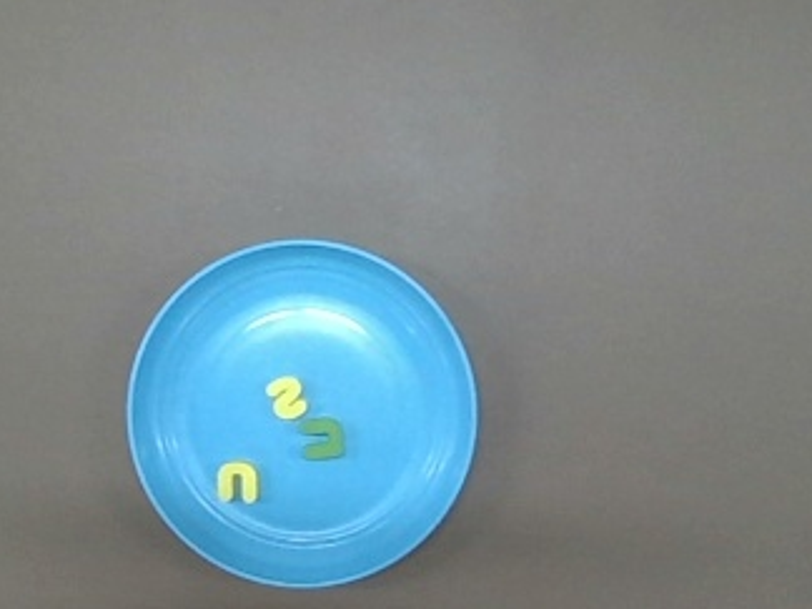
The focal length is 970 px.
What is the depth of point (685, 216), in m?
0.55
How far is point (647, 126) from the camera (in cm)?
55.2
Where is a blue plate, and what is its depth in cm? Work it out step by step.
Pixel: (301, 397)
Edge pixels: (129, 413), (474, 413)
Apparent size = 474 - 129 = 345 px
Physical size ~ 19.6 cm
Distance from the camera = focal length * physical size / apparent size = 970 * 19.6 / 345 = 55.1 cm
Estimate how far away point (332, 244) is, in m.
0.54
